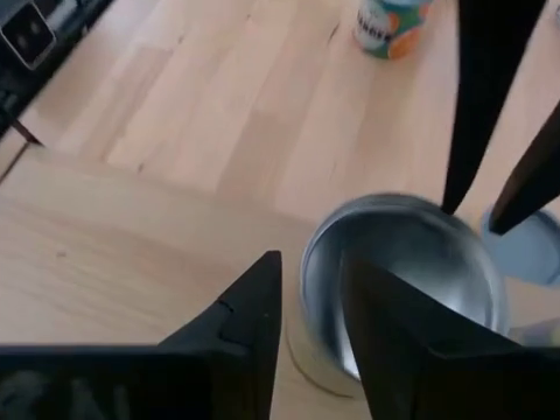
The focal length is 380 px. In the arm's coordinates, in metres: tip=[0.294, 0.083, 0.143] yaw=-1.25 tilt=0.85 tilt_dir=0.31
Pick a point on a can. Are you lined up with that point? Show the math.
Can: at (389, 19)
Spot straight below the gripper: (292, 338)
Offset right in the picture ≈ 0.088 m
Offset up in the picture ≈ 0.267 m
Picture right, in the arm's axes = (cos(yaw), sin(yaw)) = (cos(-1.25), sin(-1.25)) = (0.315, -0.949)
Picture up, in the arm's axes = (-sin(yaw), cos(yaw)) = (0.949, 0.315)
Move = offset right × picture right + offset up × picture up = 0.088 × (0.315, -0.949) + 0.267 × (0.949, 0.315) = (0.281, 0.001) m
Goal = tip + move = (0.294, 0.083) + (0.281, 0.001) = (0.575, 0.084) m
Length of the move = √(0.281² + 0.001²) = 0.281 m
Lined up (within 0.02 m)? 0.281 ≥ 0.02, so no
